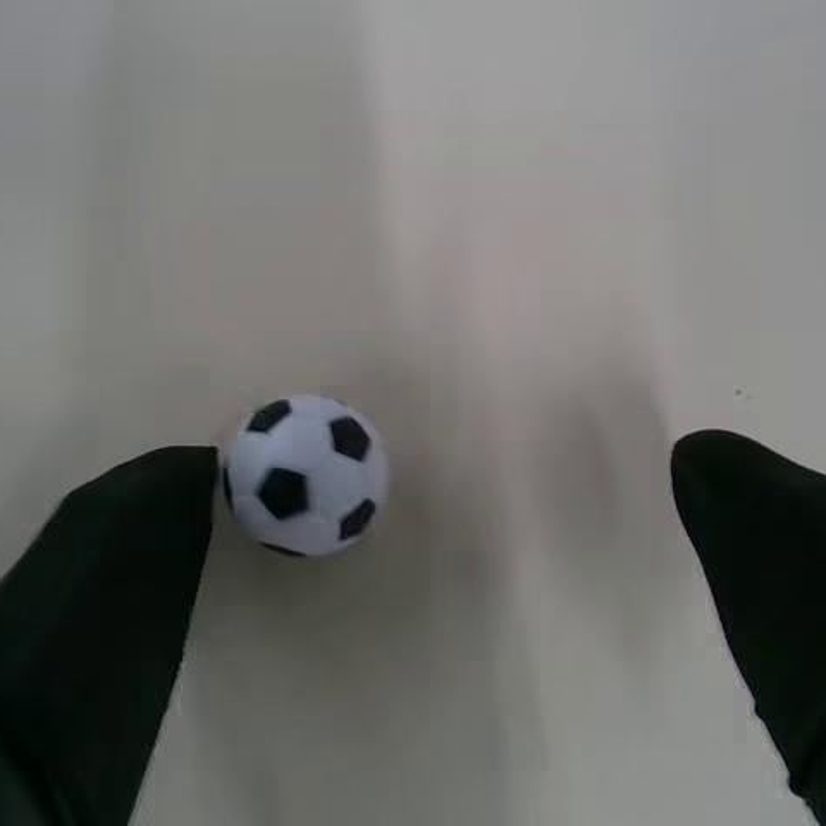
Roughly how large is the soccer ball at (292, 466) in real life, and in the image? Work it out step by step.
True span ~ 2.2 cm
Edge pixels: (239, 431), (373, 520)
Span in the image = sqrt((373 - 239)**2 + (520 - 431)**2) = 161 px
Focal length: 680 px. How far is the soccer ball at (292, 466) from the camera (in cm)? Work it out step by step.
Depth = focal length * true span / span in the image = 680 * 2.2 / 161 = 9.3 cm
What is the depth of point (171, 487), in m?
0.080
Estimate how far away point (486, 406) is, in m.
0.116
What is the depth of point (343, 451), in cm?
9.1
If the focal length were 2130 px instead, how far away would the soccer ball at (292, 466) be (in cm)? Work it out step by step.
Depth = focal length * true span / span in the image = 2130 * 2.2 / 161 = 29.1 cm
